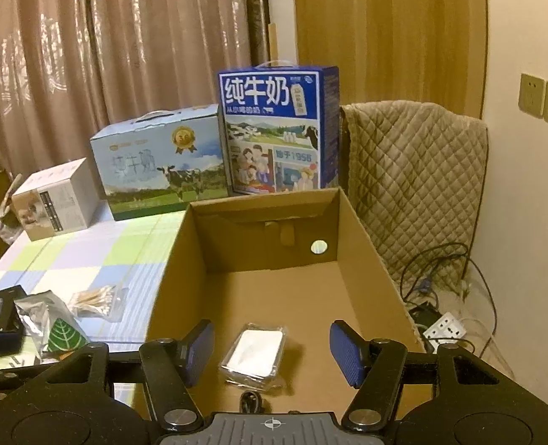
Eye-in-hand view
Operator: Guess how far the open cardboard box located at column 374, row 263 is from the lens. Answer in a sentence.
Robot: That's 11.9 inches.
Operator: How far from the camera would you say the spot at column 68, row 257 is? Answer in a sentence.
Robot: I'd say 21.3 inches.
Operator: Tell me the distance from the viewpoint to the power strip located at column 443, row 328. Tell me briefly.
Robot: Estimated at 24.3 inches.
